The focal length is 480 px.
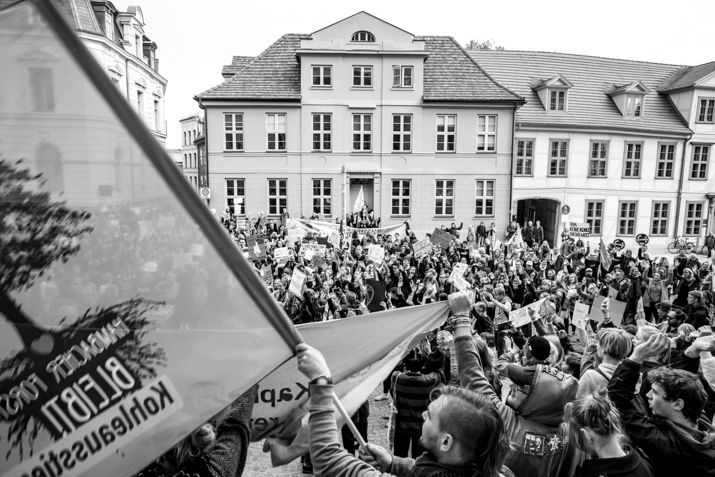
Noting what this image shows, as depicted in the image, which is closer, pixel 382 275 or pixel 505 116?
pixel 382 275

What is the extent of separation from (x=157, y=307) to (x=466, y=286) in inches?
364

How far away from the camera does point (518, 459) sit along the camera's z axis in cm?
342

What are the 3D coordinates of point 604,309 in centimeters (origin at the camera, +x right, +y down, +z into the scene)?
(353, 100, 685)

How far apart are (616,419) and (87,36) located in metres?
29.1

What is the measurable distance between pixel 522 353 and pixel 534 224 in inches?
1099

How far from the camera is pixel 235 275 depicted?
7.07 feet

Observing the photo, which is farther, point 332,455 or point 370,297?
point 370,297

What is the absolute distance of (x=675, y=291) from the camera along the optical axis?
42.0ft

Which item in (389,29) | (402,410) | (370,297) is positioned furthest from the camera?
(389,29)

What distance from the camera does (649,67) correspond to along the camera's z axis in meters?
35.9

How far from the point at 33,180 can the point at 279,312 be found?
1118mm

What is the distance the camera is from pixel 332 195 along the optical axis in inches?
1149

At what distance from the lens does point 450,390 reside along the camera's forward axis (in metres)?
2.13

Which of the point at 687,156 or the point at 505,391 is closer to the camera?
the point at 505,391

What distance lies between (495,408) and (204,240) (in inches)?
57.5

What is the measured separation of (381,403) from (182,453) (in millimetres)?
6017

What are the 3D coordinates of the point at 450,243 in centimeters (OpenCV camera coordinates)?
(338, 17, 1744)

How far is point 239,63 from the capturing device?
1289 inches

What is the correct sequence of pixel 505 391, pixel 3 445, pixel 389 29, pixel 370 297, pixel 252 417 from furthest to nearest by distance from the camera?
pixel 389 29 → pixel 370 297 → pixel 505 391 → pixel 252 417 → pixel 3 445

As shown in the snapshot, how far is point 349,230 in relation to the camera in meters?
19.7

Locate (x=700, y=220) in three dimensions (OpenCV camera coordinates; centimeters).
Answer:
(2307, -120, 3228)

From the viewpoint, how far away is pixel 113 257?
199 cm
